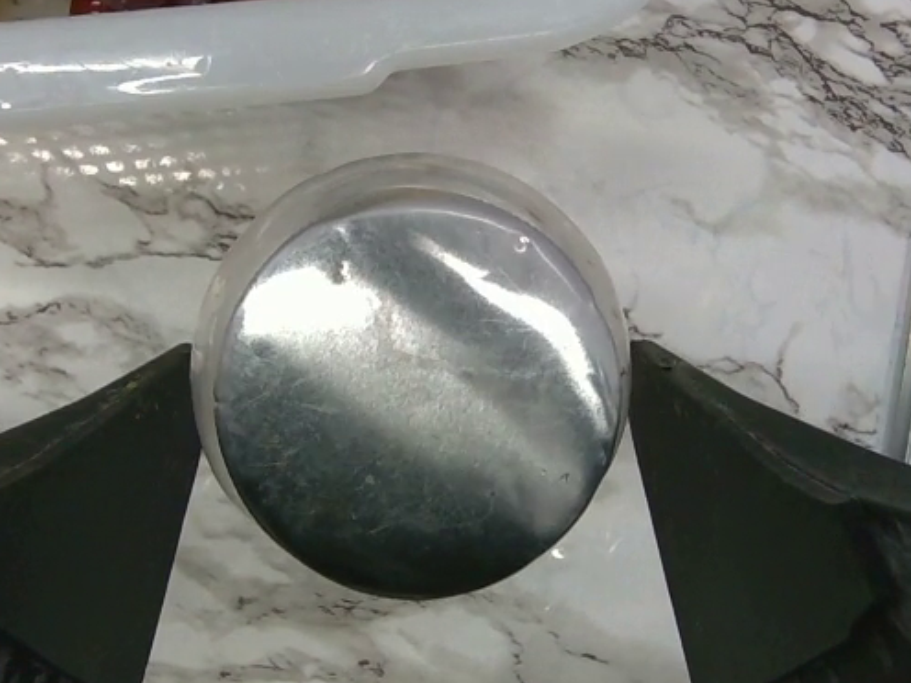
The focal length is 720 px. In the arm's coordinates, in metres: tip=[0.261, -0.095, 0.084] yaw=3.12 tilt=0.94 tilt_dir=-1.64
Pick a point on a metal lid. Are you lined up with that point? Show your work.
Metal lid: at (412, 355)
Spot straight below the gripper: (414, 361)
Gap right in the picture: about -0.001 m
Gap up in the picture: about 0.004 m
Picture right, in the arm's axes = (cos(yaw), sin(yaw)) = (cos(3.12), sin(3.12)) = (-1.000, 0.022)
Picture up, in the arm's axes = (-sin(yaw), cos(yaw)) = (-0.022, -1.000)
Move = gap right * picture right + gap up * picture up = -0.001 * (-1.000, 0.022) + 0.004 * (-0.022, -1.000) = (0.001, -0.004) m
New position = tip + move = (0.261, -0.095) + (0.001, -0.004) = (0.262, -0.099) m
Length of the move = sqrt(0.001^2 + (-0.004)^2) = 0.004 m
Lined up (within 0.02 m)? 0.004 < 0.02, so yes
